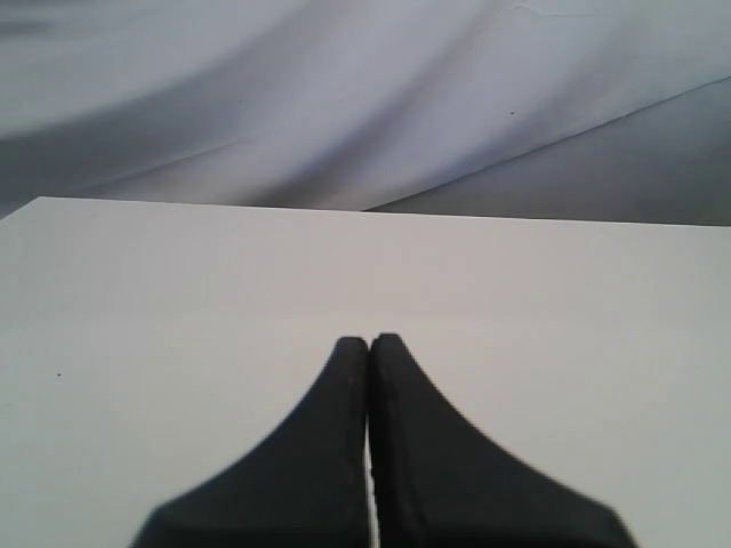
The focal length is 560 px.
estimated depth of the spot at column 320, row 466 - 2.7 inches
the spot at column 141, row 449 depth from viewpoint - 14.2 inches
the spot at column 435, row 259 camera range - 23.4 inches
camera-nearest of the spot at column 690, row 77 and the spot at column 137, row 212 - the spot at column 137, row 212
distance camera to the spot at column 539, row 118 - 35.3 inches
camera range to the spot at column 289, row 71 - 34.5 inches
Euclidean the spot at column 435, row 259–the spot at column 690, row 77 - 22.3 inches
